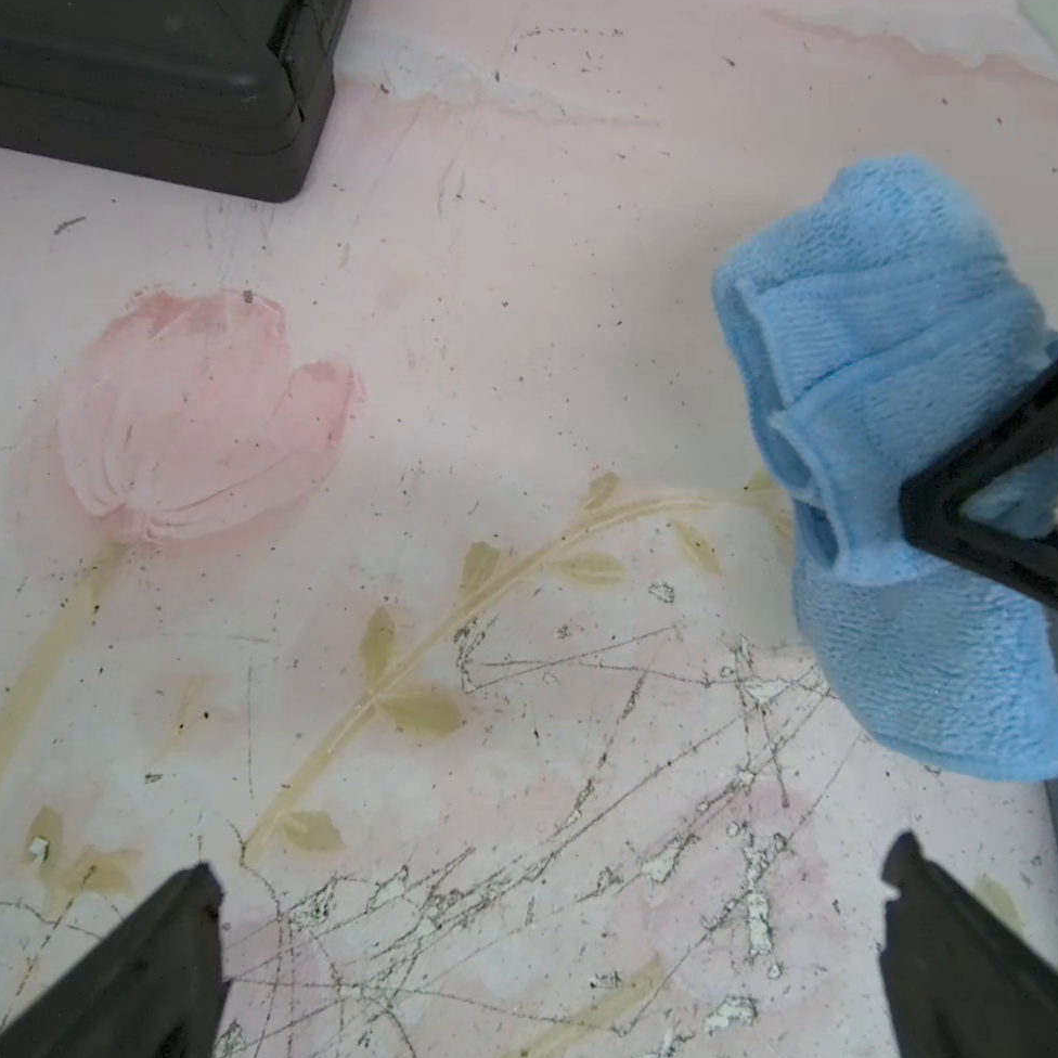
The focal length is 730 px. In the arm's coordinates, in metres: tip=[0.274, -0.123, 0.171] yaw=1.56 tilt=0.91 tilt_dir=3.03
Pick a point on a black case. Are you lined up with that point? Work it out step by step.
Black case: pixel (97, 14)
Spot straight below the gripper: (497, 884)
Gap right in the picture ≈ -0.160 m
Gap up in the picture ≈ 0.273 m
Picture right, in the arm's axes = (cos(yaw), sin(yaw)) = (cos(1.56), sin(1.56)) = (0.011, 1.000)
Picture up, in the arm's axes = (-sin(yaw), cos(yaw)) = (-1.000, 0.011)
Move = gap right · picture right + gap up · picture up = -0.160 · (0.011, 1.000) + 0.273 · (-1.000, 0.011) = (-0.275, -0.157) m
Goal = tip + move = (0.274, -0.123) + (-0.275, -0.157) = (-0.001, -0.280) m
Distance to move = √((-0.275)² + (-0.157)²) = 0.317 m
Lined up (within 0.02 m)? 0.317 ≥ 0.02, so no
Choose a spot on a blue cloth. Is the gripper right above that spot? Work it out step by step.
Blue cloth: pixel (885, 331)
Spot straight below the gripper: (497, 884)
Gap right in the picture ≈ 0.091 m
Gap up in the picture ≈ 0.123 m
Picture right, in the arm's axes = (cos(yaw), sin(yaw)) = (cos(1.56), sin(1.56)) = (0.011, 1.000)
Picture up, in the arm's axes = (-sin(yaw), cos(yaw)) = (-1.000, 0.011)
Move = gap right · picture right + gap up · picture up = 0.091 · (0.011, 1.000) + 0.123 · (-1.000, 0.011) = (-0.122, 0.092) m
Goal = tip + move = (0.274, -0.123) + (-0.122, 0.092) = (0.152, -0.031) m
Distance to move = √((-0.122)² + 0.092²) = 0.153 m
Lined up (within 0.02 m)? 0.153 ≥ 0.02, so no
